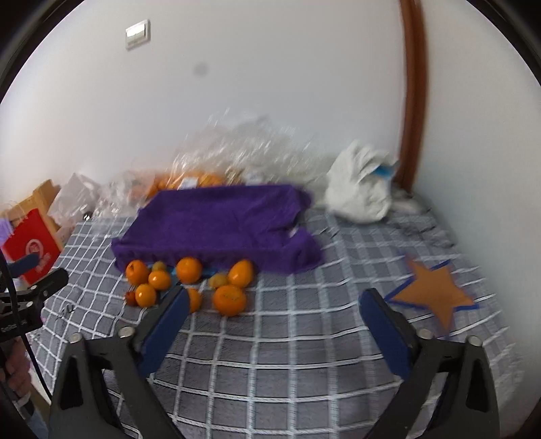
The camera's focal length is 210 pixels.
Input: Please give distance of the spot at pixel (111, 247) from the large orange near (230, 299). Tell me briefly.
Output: 25.8 cm
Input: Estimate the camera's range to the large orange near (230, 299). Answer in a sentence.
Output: I'd estimate 24.2 cm.
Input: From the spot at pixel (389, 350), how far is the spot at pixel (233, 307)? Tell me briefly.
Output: Straight line: 20.2 cm.
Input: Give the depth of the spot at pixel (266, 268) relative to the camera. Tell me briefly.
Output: 30.2 cm, roughly.
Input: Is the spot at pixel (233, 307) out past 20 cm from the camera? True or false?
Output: True
